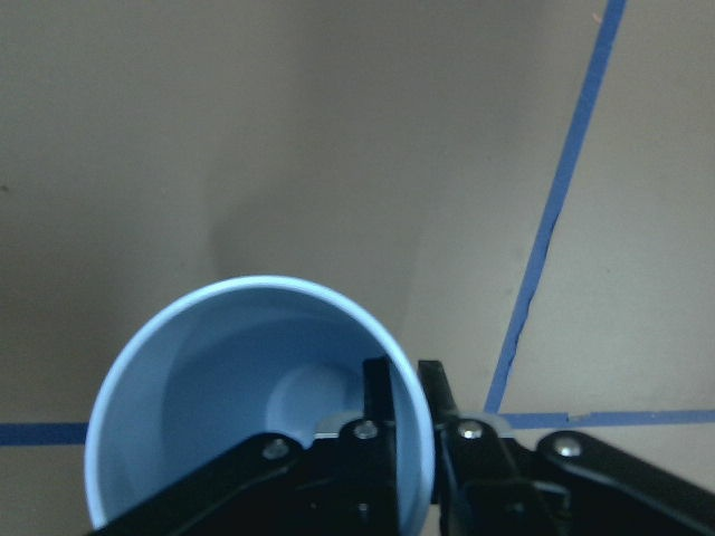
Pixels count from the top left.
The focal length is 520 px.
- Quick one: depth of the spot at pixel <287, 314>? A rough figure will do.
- 17 cm.
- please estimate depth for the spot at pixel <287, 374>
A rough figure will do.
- 21 cm.
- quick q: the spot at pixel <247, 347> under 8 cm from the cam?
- No.
